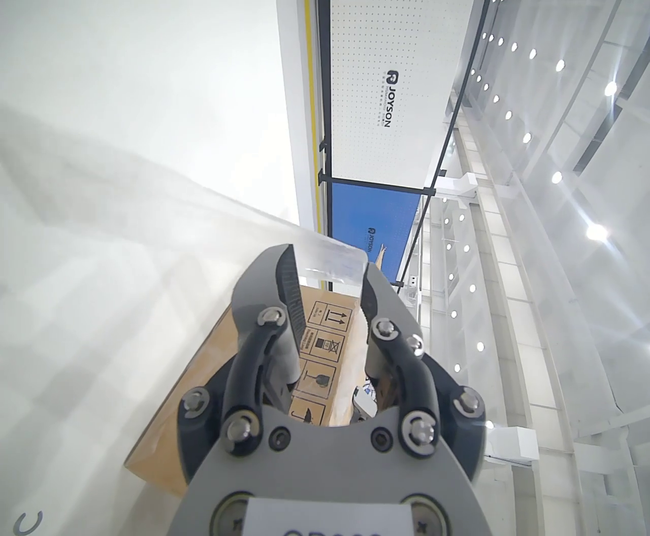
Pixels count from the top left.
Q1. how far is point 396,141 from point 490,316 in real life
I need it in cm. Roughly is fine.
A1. 555

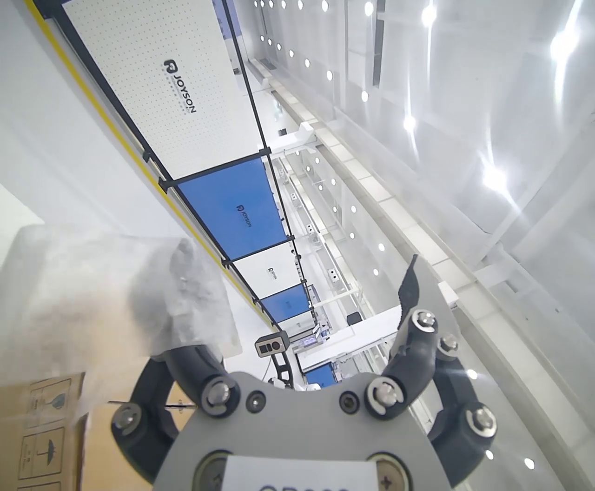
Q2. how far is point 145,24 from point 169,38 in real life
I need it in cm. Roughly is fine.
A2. 17

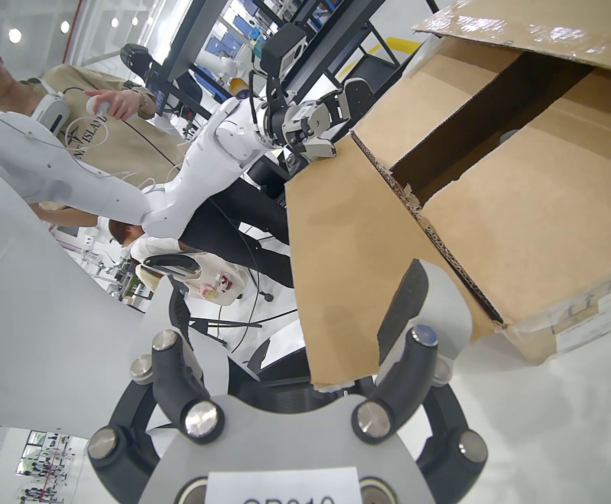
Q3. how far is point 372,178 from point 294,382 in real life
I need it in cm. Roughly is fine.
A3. 68

